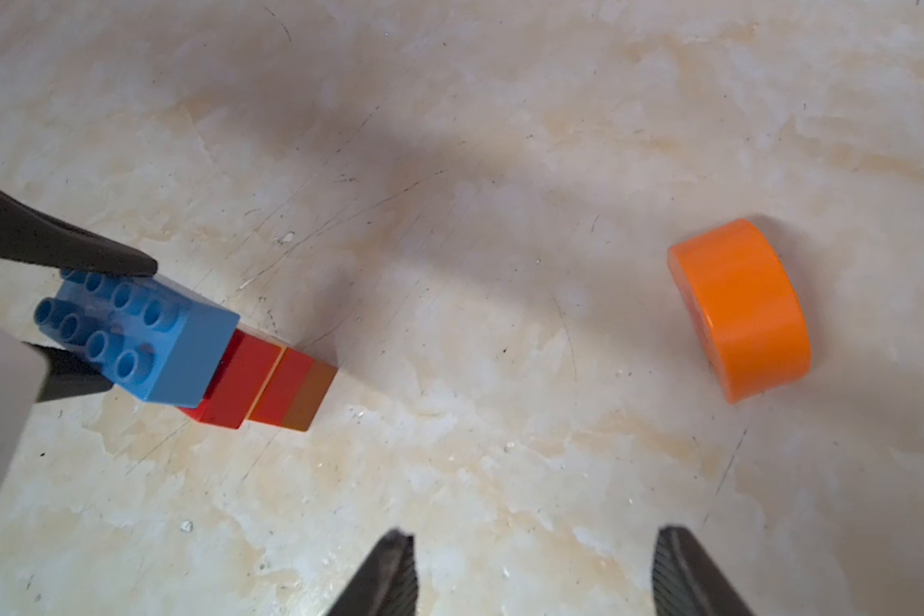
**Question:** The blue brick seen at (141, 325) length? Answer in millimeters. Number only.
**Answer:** 58

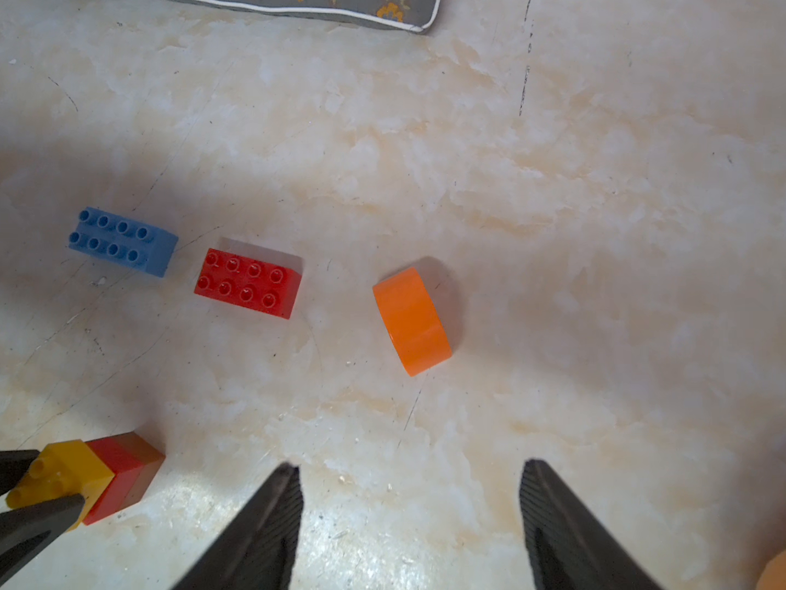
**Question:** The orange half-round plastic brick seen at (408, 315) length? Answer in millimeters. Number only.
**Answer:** 60

